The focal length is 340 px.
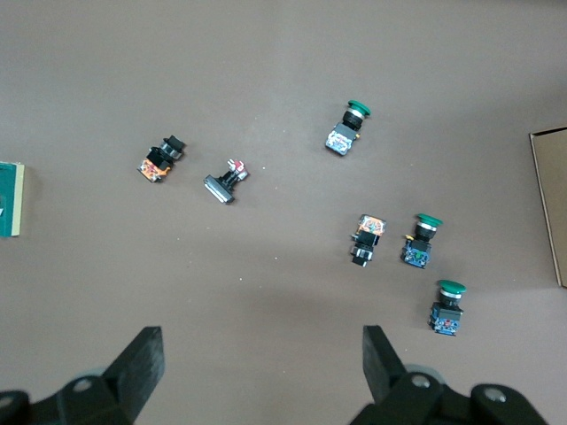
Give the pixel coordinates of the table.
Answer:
[262, 359]

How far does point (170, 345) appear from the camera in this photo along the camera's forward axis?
0.573 metres

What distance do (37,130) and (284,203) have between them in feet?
1.407

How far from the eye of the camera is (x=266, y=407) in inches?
22.36

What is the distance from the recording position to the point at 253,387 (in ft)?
1.861

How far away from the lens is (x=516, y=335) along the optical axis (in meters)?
0.531

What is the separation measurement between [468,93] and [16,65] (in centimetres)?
72.2

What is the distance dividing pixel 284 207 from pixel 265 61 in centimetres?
23.0

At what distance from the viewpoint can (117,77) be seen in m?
0.549

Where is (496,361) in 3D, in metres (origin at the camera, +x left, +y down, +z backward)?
(-0.333, 0.233, -0.536)

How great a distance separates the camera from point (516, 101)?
0.509 m

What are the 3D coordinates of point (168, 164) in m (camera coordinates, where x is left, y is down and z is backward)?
(0.183, -0.078, -0.537)

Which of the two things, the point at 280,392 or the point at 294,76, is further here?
the point at 280,392

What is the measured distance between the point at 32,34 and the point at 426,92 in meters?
0.637

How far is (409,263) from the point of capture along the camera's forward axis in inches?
20.83

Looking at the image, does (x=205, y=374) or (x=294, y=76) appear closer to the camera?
(x=294, y=76)

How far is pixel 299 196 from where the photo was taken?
0.541 m
